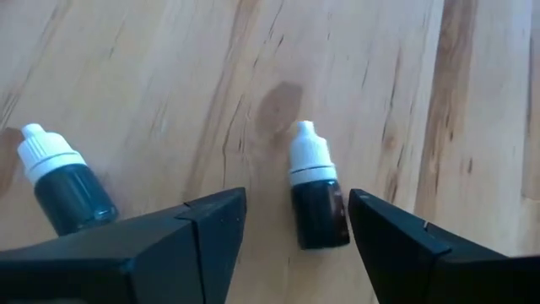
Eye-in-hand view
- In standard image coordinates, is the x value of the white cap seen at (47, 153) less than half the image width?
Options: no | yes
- yes
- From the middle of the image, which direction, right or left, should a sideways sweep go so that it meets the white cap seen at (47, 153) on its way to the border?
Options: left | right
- left
